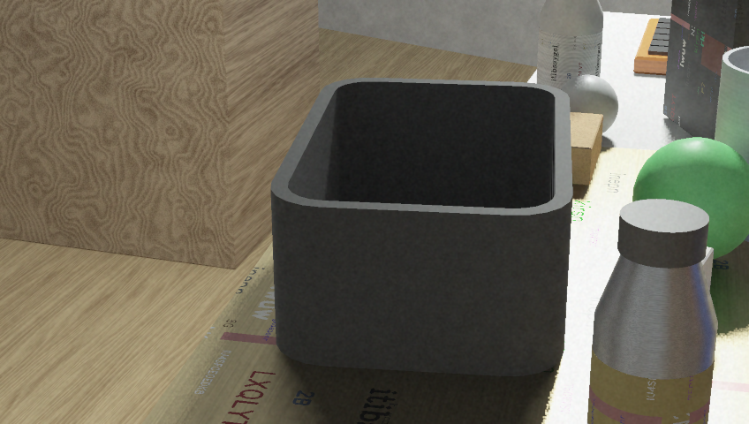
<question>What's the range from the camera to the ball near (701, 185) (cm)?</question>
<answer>69.3 centimeters</answer>
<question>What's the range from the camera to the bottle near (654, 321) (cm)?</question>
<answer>45.4 centimeters</answer>
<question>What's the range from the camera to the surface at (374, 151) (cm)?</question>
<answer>78.8 centimeters</answer>
